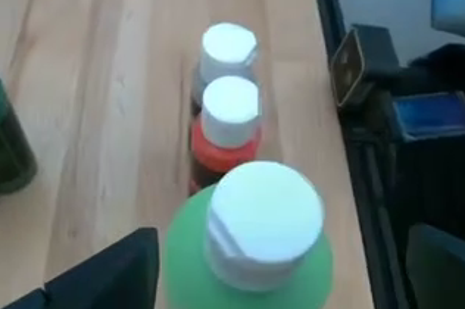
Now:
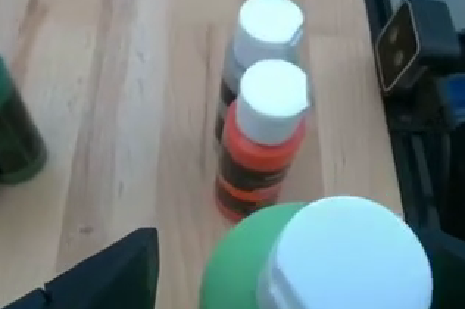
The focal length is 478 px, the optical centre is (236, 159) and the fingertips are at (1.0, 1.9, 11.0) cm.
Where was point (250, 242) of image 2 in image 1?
[198, 210]
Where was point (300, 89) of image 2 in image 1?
[254, 99]
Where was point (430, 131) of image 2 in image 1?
[379, 141]
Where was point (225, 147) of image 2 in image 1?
[193, 154]
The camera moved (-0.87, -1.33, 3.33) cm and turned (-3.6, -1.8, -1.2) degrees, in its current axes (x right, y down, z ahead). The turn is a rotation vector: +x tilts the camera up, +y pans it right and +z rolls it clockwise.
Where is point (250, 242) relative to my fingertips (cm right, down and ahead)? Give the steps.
Same point in image 1: (198, 210)
Lens distortion: small
With the camera's turn undone = (198, 210) rotated by (3.6, 1.8, 1.2) degrees = (212, 179)
Shift in y = 179 - 242 = -63 px
Pixels from centre = 179 - 159 = 20 px
Depth = (focal length * move down - pixels from centre * move ahead) / shift = (478 * (-1.33) - 20 * 3.33) / (-63) = (-635.74 - 66.6) / (-63) = -702.34 / (-63) = 11.1 cm
Right of the camera = (x - centre x) * depth / focal length = (250 - 236) * 11.1 / 478 = 0.3 cm
Down from the camera = (y - centre y) * depth / focal length = (242 - 159) * 11.1 / 478 = 1.9 cm
Offset = (right, down, depth) - fingertips = (0.3, 1.9, 11.1) - (1.0, 1.9, 11.0) = (-0.7, 0.0, 0.1) cm
If I closed now, would that point be between the fingertips? yes
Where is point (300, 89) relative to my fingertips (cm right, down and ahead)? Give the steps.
Same point in image 1: (254, 99)
Lens distortion: small
With the camera's turn undone = (254, 99) rotated by (3.6, 1.8, 1.2) degrees = (271, 69)
Shift in x = 271 - 300 = -29 px
Pixels from centre = 271 - 236 = 35 px
Depth = (focal length * move right - pixels from centre * move ahead) / shift = (478 * (-0.87) - 35 * 3.33) / (-29) = (-415.86 - 116.55) / (-29) = -532.41 / (-29) = 18.4 cm
Right of the camera = (x - centre x) * depth / focal length = (300 - 236) * 18.4 / 478 = 2.5 cm
Down from the camera = (y - centre y) * depth / focal length = (89 - 159) * 18.4 / 478 = -2.7 cm
Offset = (right, down, depth) - fingertips = (2.5, -2.7, 18.4) - (1.0, 1.9, 11.0) = (1.5, -4.6, 7.4) cm
If I closed now, would that point be between the fingertips? no
